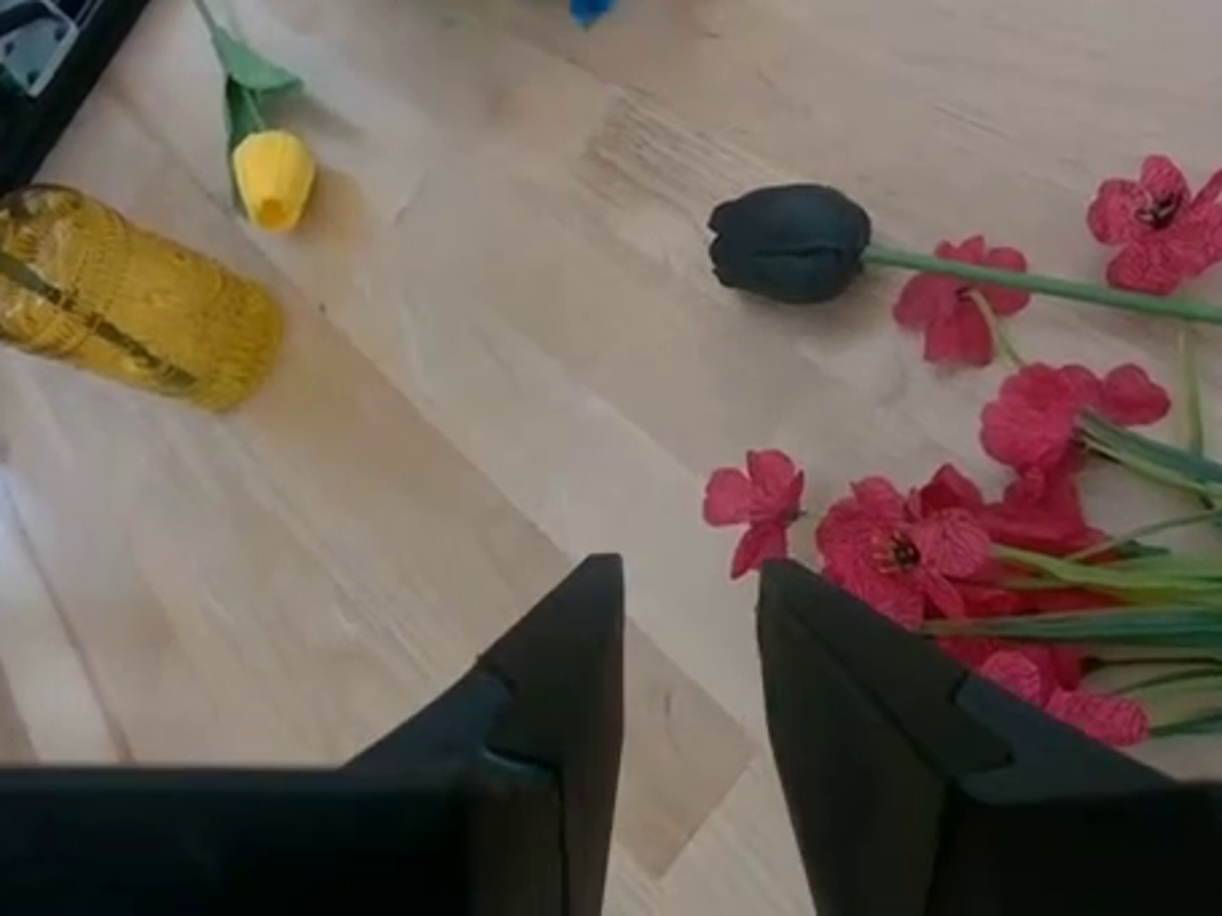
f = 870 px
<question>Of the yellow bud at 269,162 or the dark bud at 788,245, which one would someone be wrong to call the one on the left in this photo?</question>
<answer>The dark bud</answer>
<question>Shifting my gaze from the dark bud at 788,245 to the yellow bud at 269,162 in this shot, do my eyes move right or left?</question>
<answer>Left</answer>
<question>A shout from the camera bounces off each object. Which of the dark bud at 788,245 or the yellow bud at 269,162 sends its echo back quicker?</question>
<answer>The dark bud</answer>
